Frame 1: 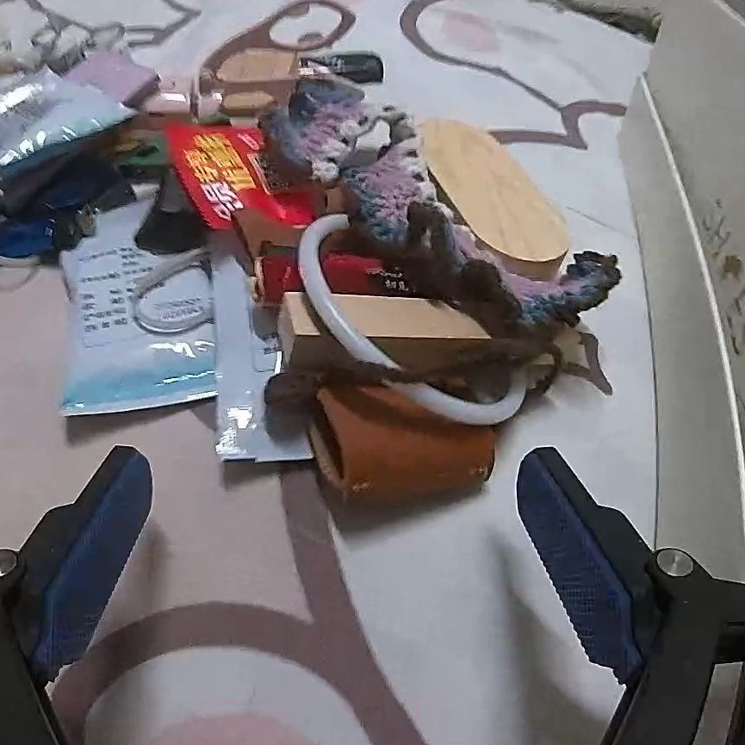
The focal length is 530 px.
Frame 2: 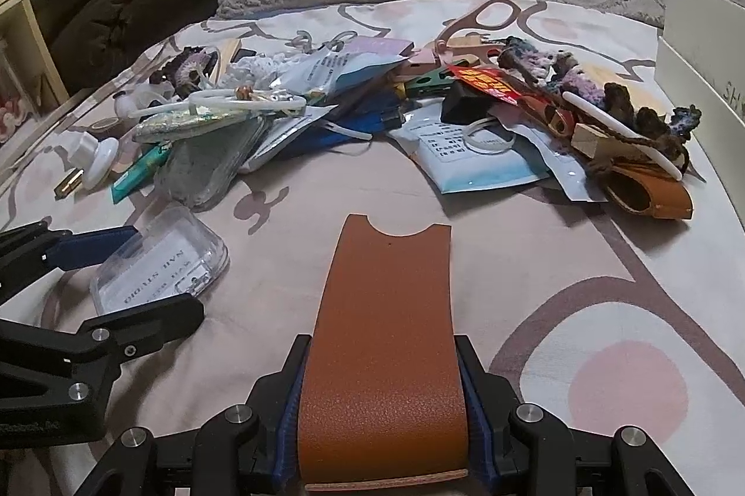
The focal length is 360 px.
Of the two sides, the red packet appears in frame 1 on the left.
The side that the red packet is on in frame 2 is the right.
